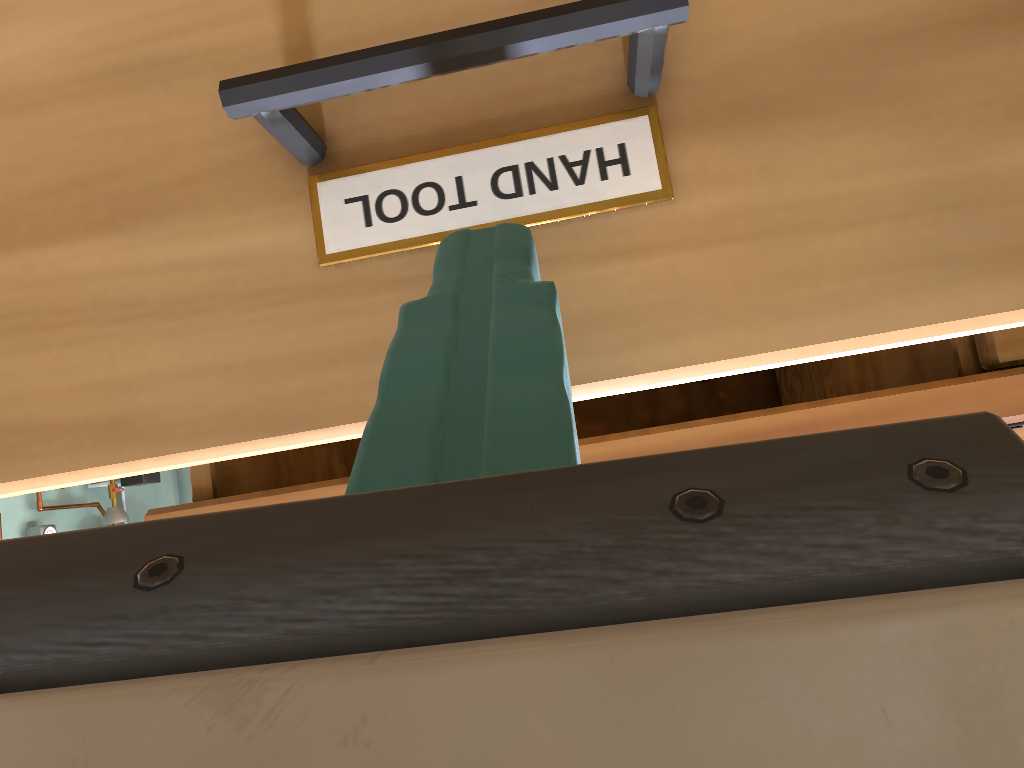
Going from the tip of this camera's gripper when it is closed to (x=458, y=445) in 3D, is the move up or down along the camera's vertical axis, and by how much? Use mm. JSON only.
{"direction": "down", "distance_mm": 34}

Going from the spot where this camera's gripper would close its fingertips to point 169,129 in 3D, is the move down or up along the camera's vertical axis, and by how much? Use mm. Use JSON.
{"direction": "up", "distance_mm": 53}

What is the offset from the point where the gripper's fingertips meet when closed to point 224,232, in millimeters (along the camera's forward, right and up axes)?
(49, -82, 20)

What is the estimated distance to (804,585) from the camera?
60mm

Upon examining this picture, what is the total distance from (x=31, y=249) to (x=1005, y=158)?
0.930 feet

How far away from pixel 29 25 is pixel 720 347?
0.239 metres

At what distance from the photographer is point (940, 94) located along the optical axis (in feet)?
0.694

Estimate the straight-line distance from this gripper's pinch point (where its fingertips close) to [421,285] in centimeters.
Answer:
4.5

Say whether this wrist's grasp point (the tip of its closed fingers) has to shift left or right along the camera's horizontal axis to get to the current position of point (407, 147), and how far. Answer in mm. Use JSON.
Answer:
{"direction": "left", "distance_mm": 26}

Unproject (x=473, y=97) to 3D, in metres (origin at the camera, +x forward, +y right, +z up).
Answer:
(0.228, -0.011, 0.084)

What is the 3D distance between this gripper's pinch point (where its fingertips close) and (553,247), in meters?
0.042

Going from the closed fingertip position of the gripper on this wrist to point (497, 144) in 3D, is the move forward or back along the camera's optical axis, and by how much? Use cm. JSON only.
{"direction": "forward", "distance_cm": 4.0}

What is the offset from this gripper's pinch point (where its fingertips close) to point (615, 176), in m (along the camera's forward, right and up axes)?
(0.034, 0.034, 0.032)

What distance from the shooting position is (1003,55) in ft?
0.690

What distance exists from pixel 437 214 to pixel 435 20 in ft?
0.198

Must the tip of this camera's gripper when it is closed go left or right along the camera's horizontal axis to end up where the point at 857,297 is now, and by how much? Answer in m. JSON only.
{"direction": "right", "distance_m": 0.097}

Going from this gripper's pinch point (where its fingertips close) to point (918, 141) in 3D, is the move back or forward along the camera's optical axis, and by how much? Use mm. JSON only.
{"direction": "forward", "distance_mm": 27}

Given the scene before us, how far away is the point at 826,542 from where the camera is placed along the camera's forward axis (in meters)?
0.063

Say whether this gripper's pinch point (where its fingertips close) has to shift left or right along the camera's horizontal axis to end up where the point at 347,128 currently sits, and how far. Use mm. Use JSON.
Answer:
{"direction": "left", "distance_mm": 45}

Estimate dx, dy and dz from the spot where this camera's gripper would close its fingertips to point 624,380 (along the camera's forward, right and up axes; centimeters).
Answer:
(3.1, 3.6, -2.5)
